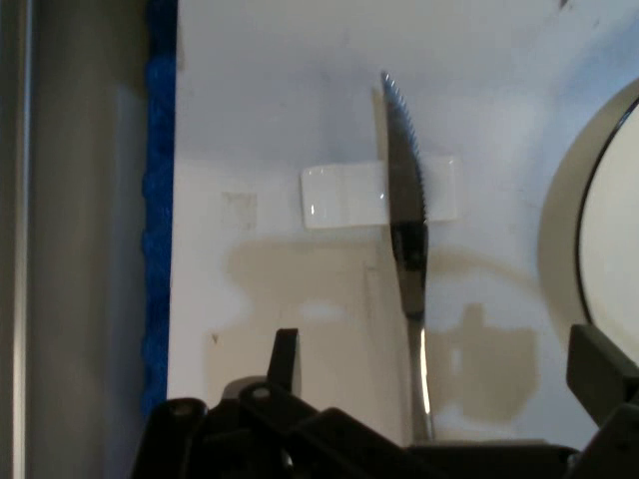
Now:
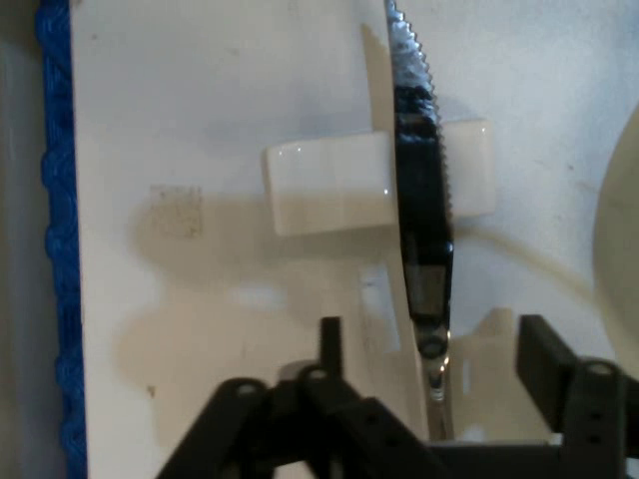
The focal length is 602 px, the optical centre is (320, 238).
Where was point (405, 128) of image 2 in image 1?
[395, 157]
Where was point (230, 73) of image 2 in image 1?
[280, 116]
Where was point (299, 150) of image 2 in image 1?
[322, 171]
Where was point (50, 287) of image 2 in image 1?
[142, 280]
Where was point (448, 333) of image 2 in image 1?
[425, 308]
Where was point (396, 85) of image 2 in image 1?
[389, 130]
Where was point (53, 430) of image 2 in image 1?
[135, 399]
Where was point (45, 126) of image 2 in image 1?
[147, 150]
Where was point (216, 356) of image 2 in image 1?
[260, 316]
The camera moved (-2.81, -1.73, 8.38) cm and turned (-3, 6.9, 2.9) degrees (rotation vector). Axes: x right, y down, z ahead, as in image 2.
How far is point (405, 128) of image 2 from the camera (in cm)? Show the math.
Same point in image 1: (395, 157)
Lens distortion: small
Corrected for the turn = (395, 157) rotated by (3, -6.9, -2.9) degrees = (317, 123)
Disparity in x = 317 - 405 = -88 px
Pixels from centre = 317 - 320 = -3 px
Depth = (focal length * move right - pixels from centre * move ahead) / disparity = (602 * (-2.81) - (-3) * 8.38) / (-88) = (-1691.62 - (-25.14)) / (-88) = -1666.48 / (-88) = 18.9 cm
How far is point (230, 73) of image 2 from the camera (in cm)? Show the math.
Same point in image 1: (280, 116)
Lens distortion: small
Corrected for the turn = (280, 116) rotated by (3, -6.9, -2.9) degrees = (198, 85)
Disparity in x = 198 - 230 = -32 px
Pixels from centre = 198 - 320 = -122 px
Depth = (focal length * move right - pixels from centre * move ahead) / disparity = (602 * (-2.81) - (-122) * 8.38) / (-32) = (-1691.62 - (-1022.36)) / (-32) = -669.26 / (-32) = 20.9 cm
